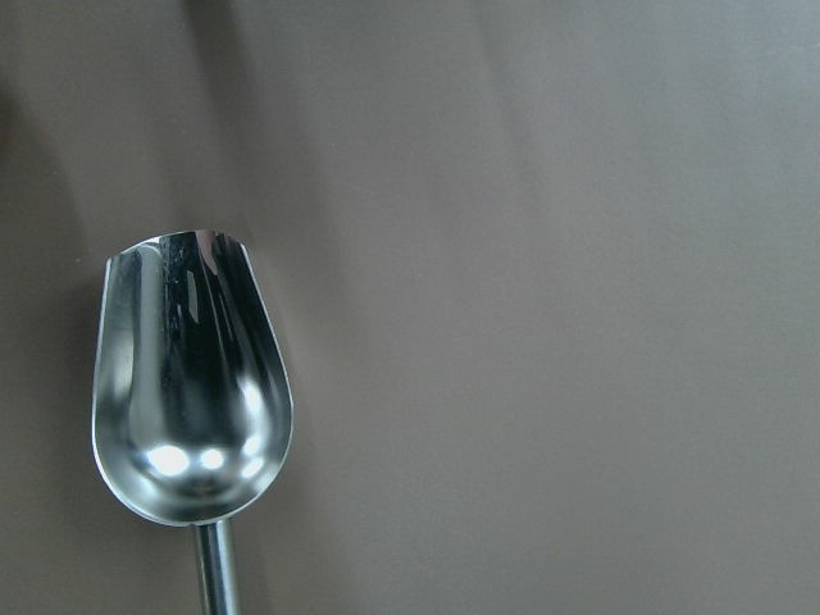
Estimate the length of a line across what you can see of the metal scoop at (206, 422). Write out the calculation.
Physical size ~ 9.7 cm
Edges: (92, 422), (291, 422)
Size in pixels = 291 - 92 = 199 px
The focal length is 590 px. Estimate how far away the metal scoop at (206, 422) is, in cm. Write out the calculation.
Depth = focal length * physical size / size in pixels = 590 * 9.7 / 199 = 28.8 cm
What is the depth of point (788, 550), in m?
0.360
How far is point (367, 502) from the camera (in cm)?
34.2
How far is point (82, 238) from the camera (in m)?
0.323
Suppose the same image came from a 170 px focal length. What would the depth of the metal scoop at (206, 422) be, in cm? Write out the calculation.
Depth = focal length * physical size / size in pixels = 170 * 9.7 / 199 = 8.3 cm
